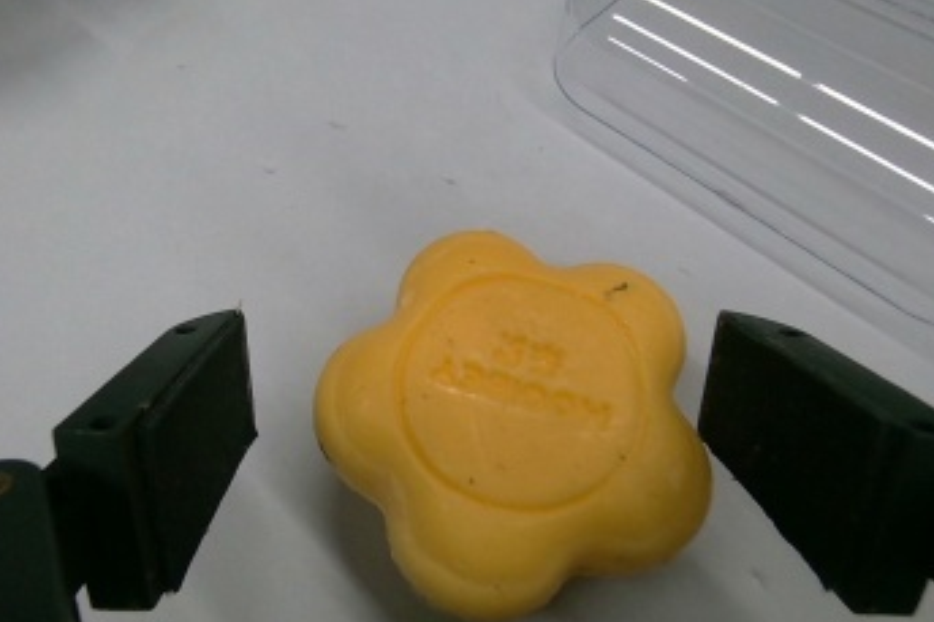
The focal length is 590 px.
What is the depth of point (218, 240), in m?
0.15
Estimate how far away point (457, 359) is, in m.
0.09
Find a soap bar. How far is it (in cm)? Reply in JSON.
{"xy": [503, 427], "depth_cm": 8.7}
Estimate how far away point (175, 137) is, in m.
0.16
